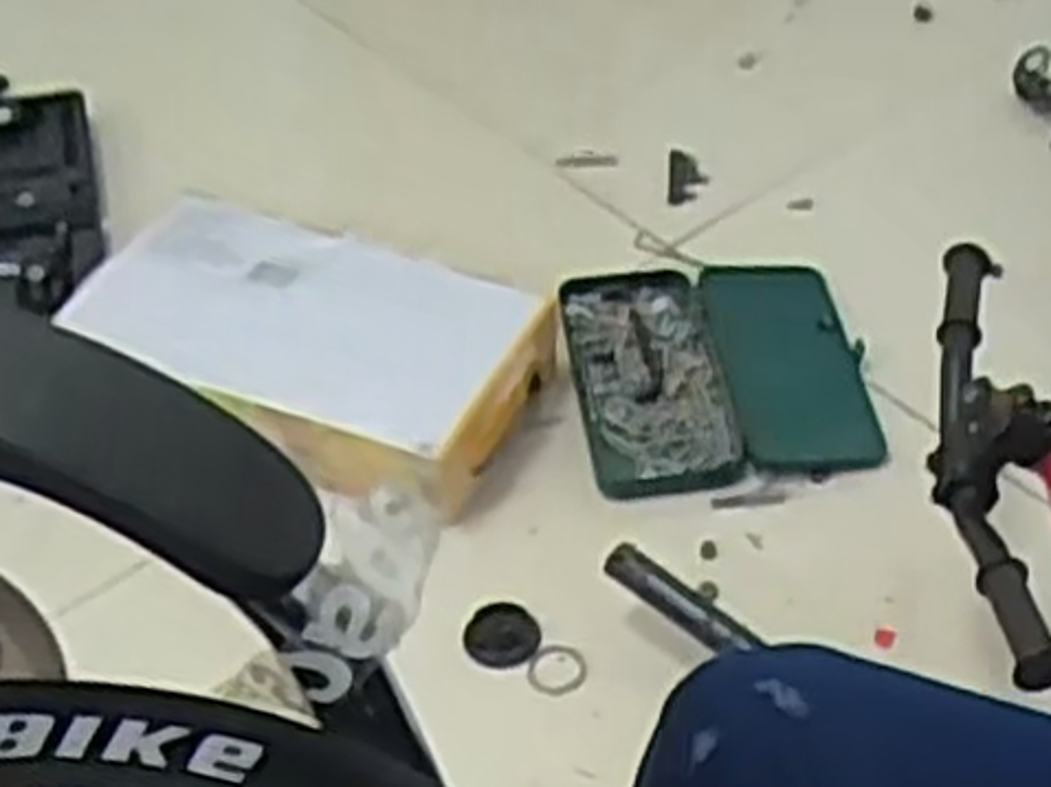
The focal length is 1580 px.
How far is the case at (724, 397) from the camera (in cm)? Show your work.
Edge pixels: (573, 385), (866, 385)
Real span ≈ 25.1 cm
Span in the image = 866 − 573 = 293 px
Depth = focal length × real span / span in the image = 1580 × 25.1 / 293 = 135.4 cm
